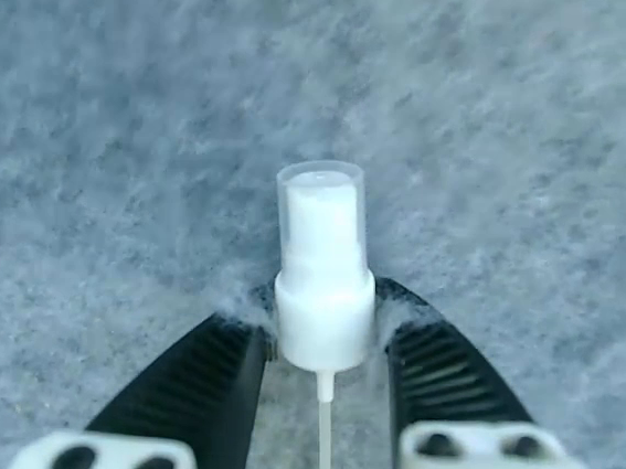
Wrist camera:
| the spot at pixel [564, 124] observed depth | 4.2 inches |
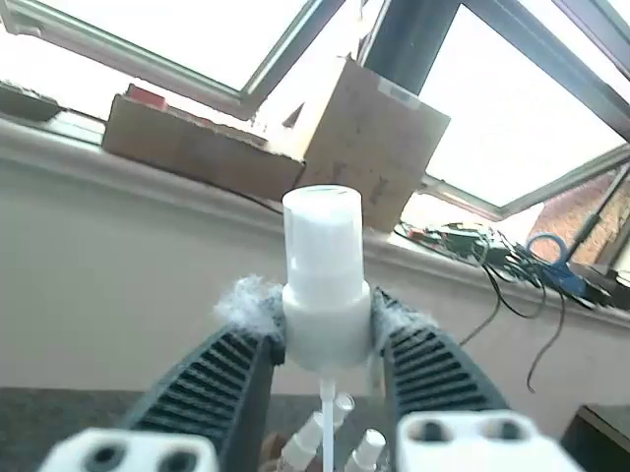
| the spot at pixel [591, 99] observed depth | 36.9 inches |
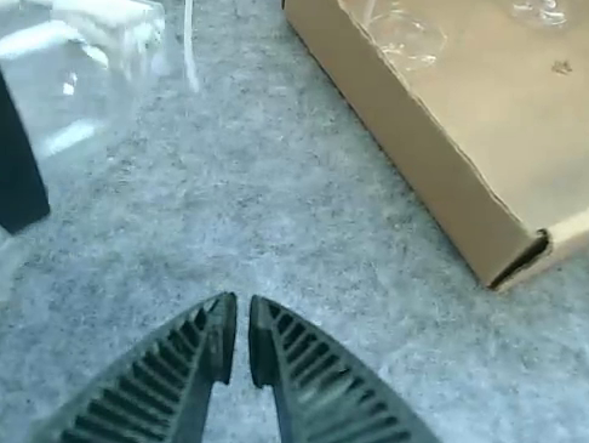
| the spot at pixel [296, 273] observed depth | 7.3 inches |
